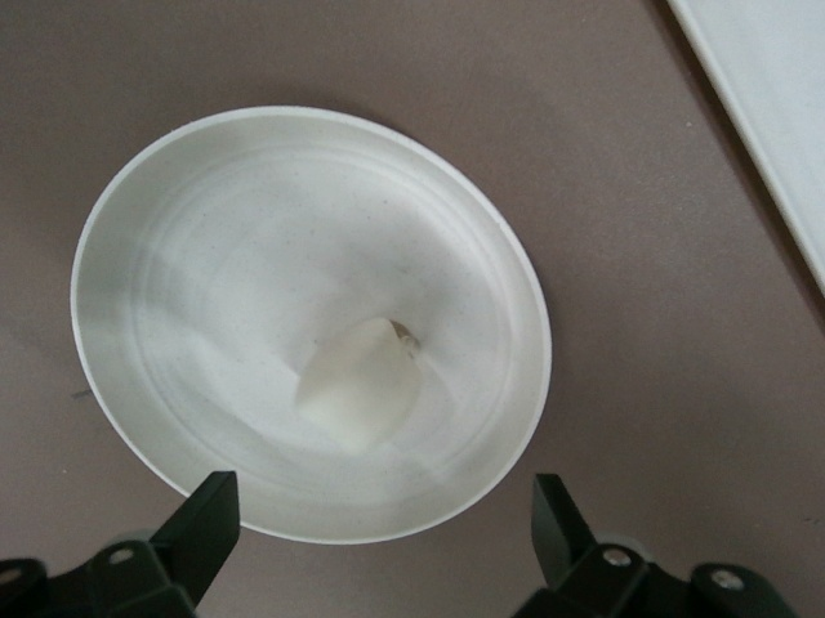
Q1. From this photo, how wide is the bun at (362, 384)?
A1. Approximately 4.9 centimetres.

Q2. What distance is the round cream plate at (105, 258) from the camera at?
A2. Approximately 19.8 centimetres.

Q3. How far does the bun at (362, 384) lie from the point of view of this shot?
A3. I'd estimate 21.1 centimetres.

